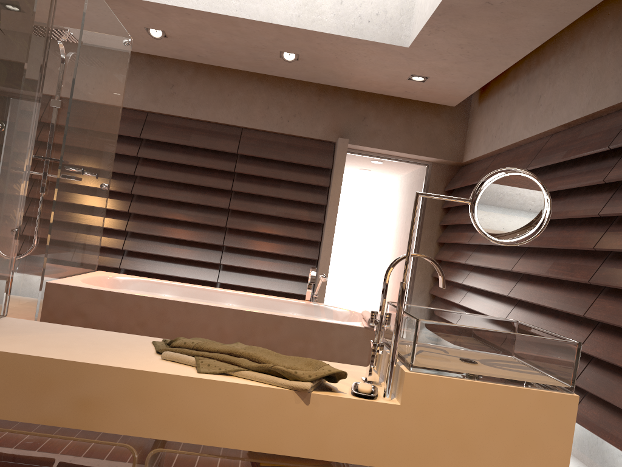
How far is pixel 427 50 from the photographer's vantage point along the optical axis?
13.4 feet

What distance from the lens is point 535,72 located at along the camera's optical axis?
4264 mm

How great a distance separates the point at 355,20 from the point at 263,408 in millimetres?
3473

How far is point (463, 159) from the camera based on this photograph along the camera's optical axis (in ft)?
18.7

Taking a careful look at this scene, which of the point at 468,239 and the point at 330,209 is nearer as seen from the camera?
the point at 468,239

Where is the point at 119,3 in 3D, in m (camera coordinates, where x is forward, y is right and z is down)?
(4.07, -1.44, -1.74)

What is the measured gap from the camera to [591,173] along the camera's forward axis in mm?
3186

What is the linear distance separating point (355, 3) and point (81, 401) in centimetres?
363

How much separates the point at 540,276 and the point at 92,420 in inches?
129

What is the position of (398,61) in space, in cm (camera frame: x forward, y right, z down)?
(439, 71, -140)

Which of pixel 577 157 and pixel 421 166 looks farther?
pixel 421 166

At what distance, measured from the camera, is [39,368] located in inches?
47.5

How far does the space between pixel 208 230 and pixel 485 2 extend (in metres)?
3.39

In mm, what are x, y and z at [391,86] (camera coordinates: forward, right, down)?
(5079, 759, -1389)

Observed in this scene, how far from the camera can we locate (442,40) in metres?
3.84

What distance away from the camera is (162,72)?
18.0 feet

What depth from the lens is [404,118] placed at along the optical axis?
566 cm

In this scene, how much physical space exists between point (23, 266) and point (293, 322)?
2117 mm

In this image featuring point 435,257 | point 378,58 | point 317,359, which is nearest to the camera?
point 317,359

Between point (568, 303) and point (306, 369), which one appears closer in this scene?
point (306, 369)

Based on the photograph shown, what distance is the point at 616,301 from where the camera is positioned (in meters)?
2.82

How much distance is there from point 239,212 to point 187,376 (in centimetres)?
439

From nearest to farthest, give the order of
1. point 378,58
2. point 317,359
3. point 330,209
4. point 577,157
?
point 317,359 < point 577,157 < point 378,58 < point 330,209
